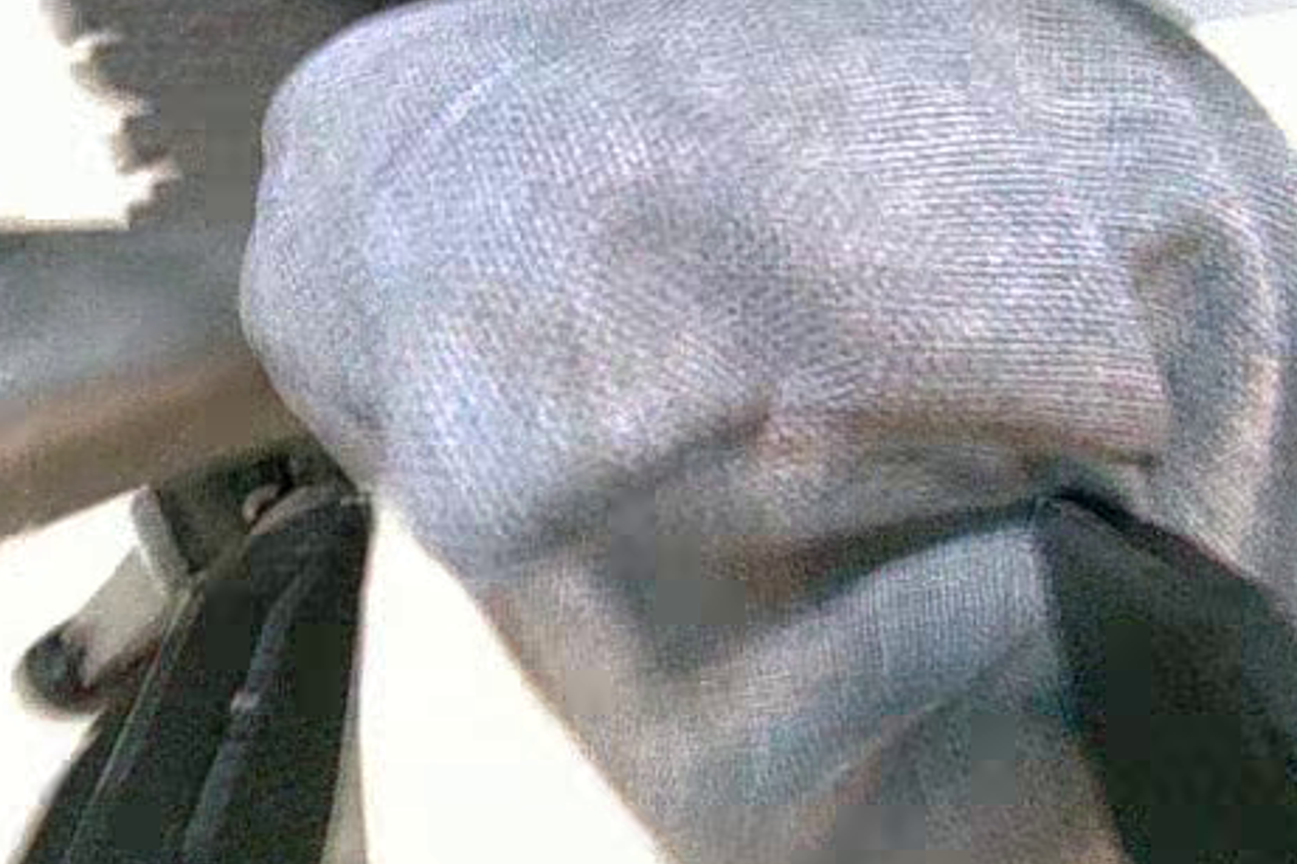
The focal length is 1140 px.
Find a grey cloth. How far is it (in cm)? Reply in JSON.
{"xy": [713, 280], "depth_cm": 8.7}
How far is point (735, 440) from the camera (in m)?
0.090
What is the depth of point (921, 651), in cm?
10.9
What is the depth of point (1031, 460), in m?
0.101
